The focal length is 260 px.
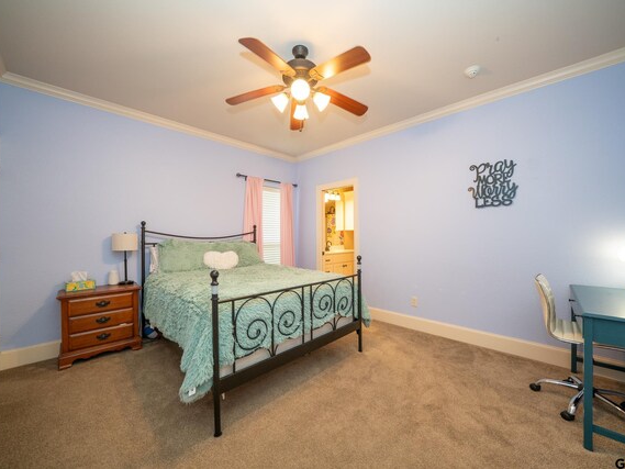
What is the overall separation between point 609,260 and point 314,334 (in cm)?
277

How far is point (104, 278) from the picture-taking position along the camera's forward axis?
10.7 feet

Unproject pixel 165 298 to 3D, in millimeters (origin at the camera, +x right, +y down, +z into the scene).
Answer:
(-1439, 626, 2625)

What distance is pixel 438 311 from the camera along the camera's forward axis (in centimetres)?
338

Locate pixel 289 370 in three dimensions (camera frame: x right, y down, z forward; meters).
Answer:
(-0.22, 1.31, 2.55)

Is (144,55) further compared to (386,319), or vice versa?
(386,319)

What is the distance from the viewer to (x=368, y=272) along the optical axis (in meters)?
4.17

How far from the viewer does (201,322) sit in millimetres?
1866

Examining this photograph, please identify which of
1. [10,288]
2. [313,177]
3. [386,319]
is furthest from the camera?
[313,177]

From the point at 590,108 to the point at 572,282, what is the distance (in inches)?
65.3

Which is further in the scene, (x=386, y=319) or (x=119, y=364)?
(x=386, y=319)

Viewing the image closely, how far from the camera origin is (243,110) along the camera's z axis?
3385 millimetres

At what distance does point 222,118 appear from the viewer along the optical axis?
11.8ft

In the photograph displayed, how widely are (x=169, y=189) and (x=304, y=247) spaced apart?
2.51 metres

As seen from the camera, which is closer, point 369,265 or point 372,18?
point 372,18

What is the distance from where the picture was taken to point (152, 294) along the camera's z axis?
303 centimetres

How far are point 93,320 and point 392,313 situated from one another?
361 centimetres

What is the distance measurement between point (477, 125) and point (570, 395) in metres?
2.78

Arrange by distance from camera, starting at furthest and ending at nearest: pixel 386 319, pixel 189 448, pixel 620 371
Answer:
1. pixel 386 319
2. pixel 620 371
3. pixel 189 448

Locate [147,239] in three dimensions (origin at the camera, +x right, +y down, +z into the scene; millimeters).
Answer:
(-2193, 74, 3578)

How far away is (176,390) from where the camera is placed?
89.8 inches

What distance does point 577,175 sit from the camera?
2475 millimetres

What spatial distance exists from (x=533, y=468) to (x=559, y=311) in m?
1.77
